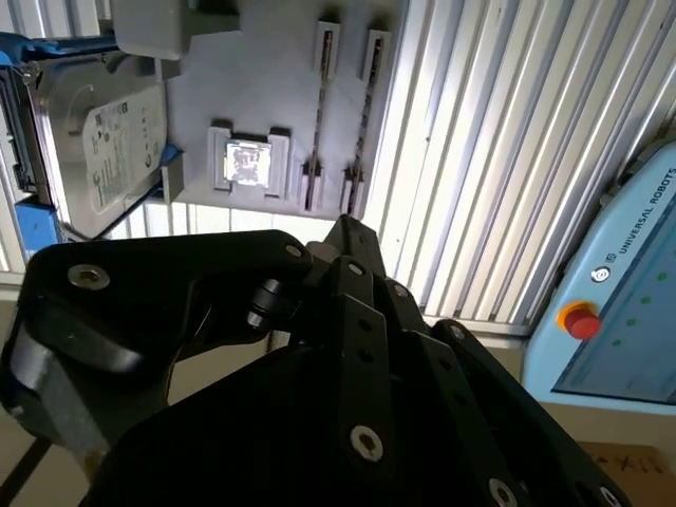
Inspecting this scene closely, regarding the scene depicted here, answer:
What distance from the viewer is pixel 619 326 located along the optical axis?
412 mm

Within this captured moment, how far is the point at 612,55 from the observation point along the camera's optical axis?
12.62 inches

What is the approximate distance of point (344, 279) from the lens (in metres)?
0.110

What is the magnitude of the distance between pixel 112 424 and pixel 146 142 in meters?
0.273

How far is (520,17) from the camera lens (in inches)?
12.07

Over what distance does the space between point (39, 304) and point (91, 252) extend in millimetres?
14

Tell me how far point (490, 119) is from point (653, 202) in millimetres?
152

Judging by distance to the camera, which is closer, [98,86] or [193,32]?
[193,32]

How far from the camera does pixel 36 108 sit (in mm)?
187

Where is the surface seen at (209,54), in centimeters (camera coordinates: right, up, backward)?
(-9.5, 14.8, -30.8)

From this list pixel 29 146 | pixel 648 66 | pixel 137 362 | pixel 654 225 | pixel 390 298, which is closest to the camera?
pixel 137 362

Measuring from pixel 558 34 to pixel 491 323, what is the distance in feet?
0.921

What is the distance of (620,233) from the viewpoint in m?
0.359

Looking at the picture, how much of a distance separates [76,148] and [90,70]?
4.3 cm

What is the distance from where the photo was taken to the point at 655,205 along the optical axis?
345 mm

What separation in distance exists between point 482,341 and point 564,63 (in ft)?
0.932

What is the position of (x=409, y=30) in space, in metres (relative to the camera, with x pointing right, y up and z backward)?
(0.054, 0.166, -0.310)

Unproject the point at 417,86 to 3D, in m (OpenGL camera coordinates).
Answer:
(0.064, 0.132, -0.329)

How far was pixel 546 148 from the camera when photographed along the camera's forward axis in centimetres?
35.6

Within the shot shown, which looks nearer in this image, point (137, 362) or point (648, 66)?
point (137, 362)

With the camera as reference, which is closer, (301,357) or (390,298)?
(301,357)

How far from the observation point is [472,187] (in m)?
0.374

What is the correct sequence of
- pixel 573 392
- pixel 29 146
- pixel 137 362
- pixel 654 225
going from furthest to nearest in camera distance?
pixel 573 392
pixel 654 225
pixel 29 146
pixel 137 362
